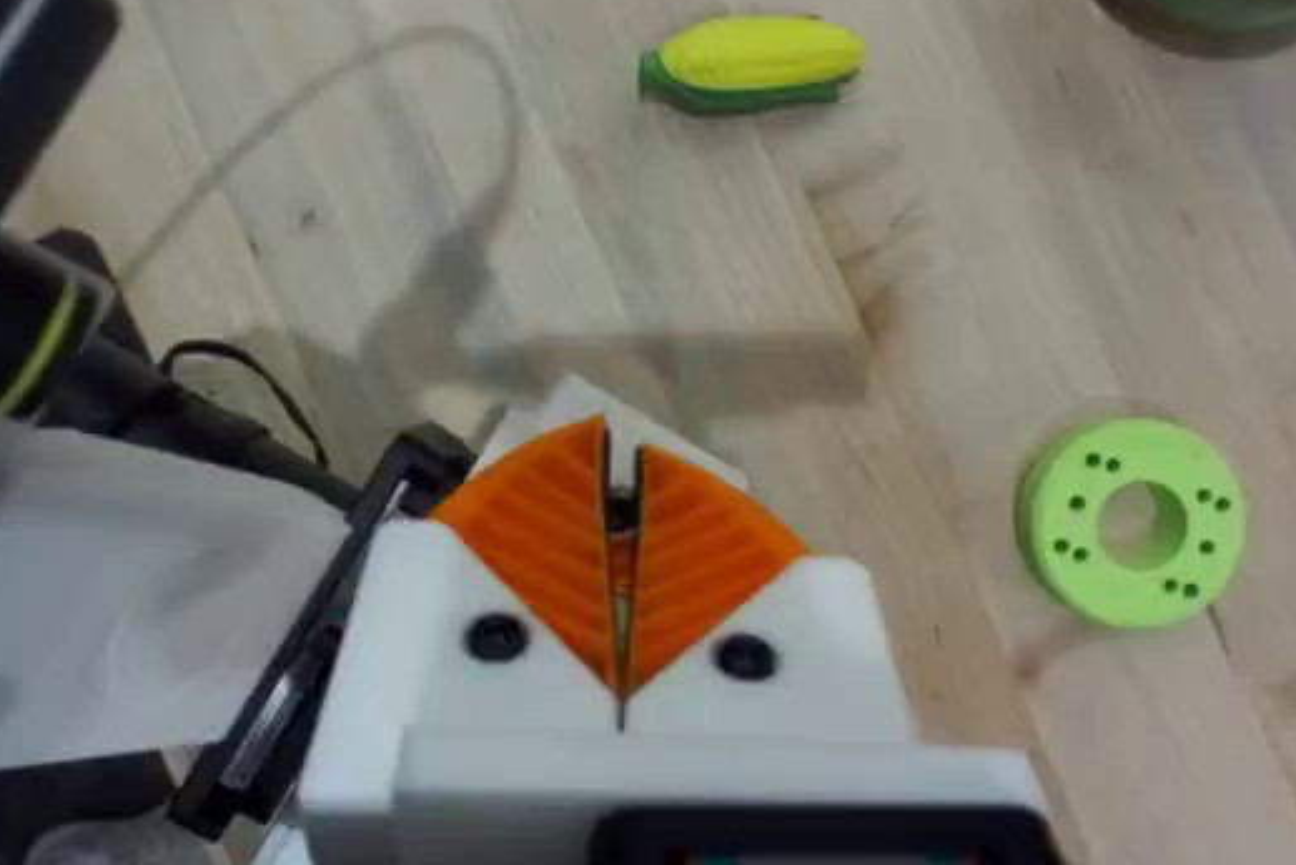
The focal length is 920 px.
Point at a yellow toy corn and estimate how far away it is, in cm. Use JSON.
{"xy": [758, 66], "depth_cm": 36.1}
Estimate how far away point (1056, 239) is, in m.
0.396
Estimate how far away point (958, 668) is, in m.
0.402
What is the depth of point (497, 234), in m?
0.395
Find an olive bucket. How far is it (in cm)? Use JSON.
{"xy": [1212, 1], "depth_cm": 34.7}
